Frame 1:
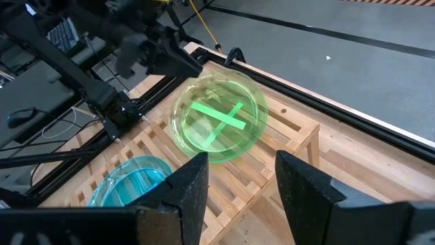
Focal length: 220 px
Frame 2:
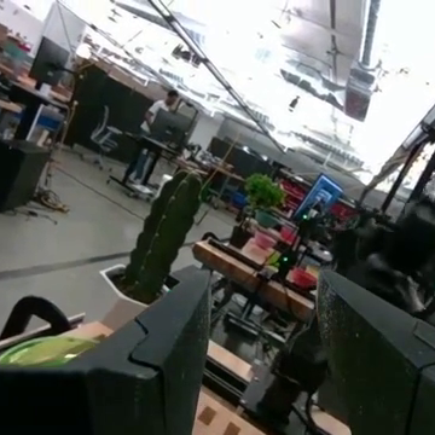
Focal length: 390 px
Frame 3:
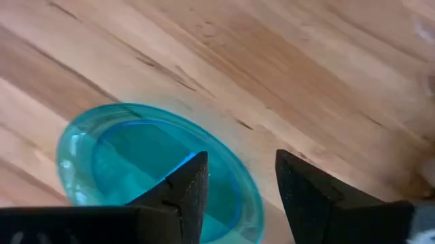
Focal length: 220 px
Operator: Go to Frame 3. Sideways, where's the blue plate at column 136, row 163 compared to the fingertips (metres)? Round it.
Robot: left 0.07
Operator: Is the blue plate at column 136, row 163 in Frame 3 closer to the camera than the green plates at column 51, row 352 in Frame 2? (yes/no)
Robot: yes
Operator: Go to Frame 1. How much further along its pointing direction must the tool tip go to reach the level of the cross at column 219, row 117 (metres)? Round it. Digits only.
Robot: 0.27
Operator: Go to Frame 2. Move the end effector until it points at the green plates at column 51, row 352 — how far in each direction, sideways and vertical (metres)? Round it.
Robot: left 0.17, then down 0.18
